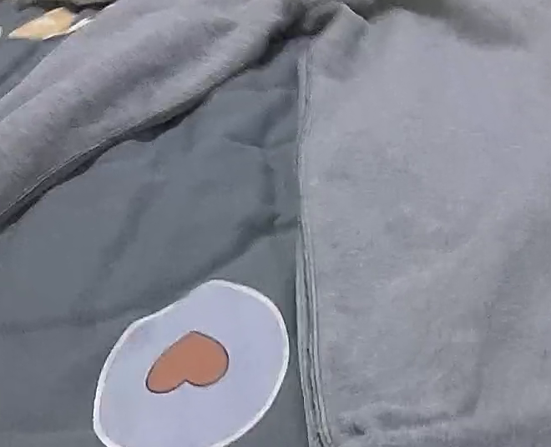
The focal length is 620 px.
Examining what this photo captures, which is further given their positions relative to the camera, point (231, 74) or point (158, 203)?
point (231, 74)

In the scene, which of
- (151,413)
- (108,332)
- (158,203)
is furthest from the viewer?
(158,203)

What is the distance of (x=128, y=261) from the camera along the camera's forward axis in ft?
0.882

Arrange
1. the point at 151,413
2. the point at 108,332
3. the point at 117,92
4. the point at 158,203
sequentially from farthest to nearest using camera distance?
the point at 117,92 > the point at 158,203 > the point at 108,332 > the point at 151,413

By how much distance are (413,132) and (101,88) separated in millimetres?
173

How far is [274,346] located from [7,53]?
0.417 metres

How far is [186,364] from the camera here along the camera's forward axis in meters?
0.220

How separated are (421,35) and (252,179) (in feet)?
0.583

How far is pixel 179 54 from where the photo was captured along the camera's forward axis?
368 mm

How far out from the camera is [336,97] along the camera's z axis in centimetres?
34.0

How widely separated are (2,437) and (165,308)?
0.082 meters

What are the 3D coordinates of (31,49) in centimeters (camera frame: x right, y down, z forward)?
(-20.6, -15.4, 49.1)

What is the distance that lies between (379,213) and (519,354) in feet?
0.280

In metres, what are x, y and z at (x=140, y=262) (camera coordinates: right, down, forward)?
(-0.058, 0.016, 0.267)

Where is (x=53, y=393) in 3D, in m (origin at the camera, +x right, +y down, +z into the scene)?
(-0.085, 0.061, 0.221)

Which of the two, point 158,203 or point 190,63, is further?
point 190,63

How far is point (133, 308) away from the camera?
0.247m

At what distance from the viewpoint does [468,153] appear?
0.285 m

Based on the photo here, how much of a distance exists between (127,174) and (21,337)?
0.349 ft

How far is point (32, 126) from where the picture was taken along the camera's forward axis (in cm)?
32.2

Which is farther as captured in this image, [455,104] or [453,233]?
[455,104]

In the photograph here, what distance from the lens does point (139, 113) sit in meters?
0.341

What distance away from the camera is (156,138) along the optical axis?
0.342 meters
